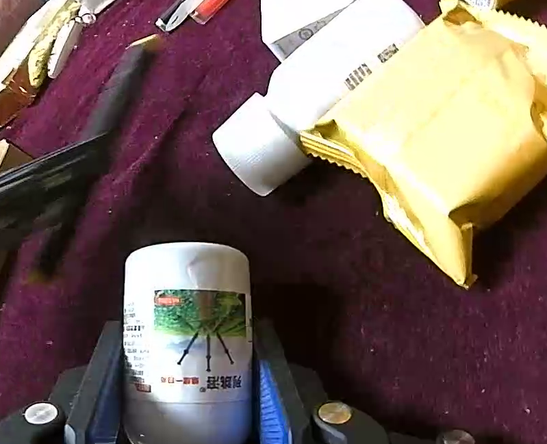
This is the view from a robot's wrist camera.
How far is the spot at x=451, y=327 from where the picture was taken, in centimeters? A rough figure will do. About 9 centimeters from the camera.
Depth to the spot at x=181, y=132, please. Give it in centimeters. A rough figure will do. That's 21 centimeters.
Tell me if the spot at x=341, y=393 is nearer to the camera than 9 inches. Yes
